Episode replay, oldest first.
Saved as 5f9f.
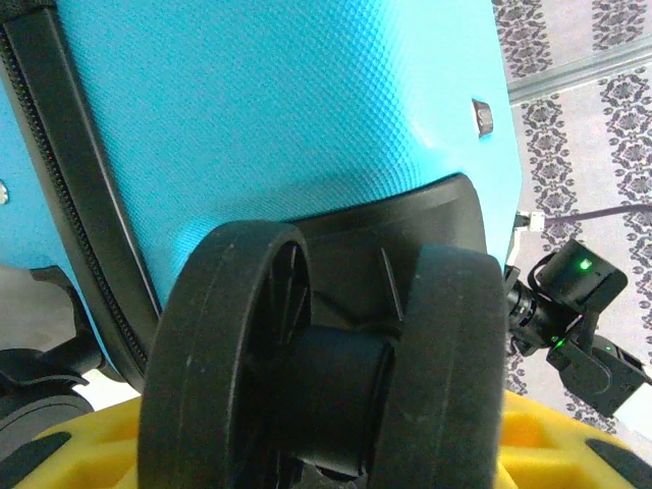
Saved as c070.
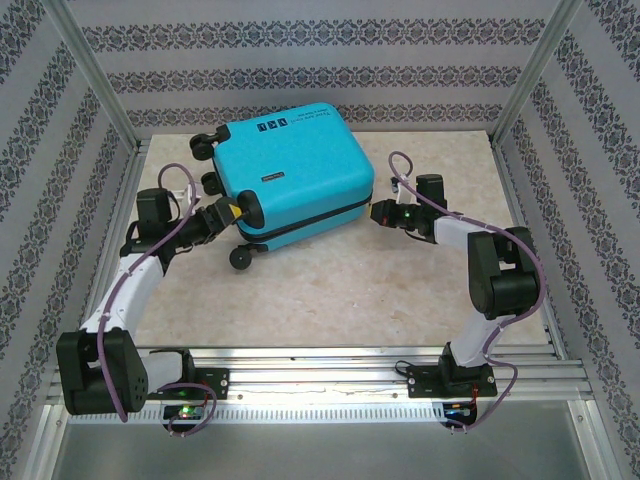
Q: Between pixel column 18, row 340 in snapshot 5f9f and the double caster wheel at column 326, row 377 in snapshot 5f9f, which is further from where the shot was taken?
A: pixel column 18, row 340 in snapshot 5f9f
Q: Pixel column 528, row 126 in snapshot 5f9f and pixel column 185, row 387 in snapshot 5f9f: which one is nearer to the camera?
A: pixel column 185, row 387 in snapshot 5f9f
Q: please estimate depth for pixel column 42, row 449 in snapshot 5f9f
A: 6 centimeters
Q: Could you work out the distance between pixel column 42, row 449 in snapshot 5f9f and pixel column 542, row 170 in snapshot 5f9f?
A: 90 centimeters
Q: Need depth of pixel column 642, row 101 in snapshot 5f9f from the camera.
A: 71 centimeters
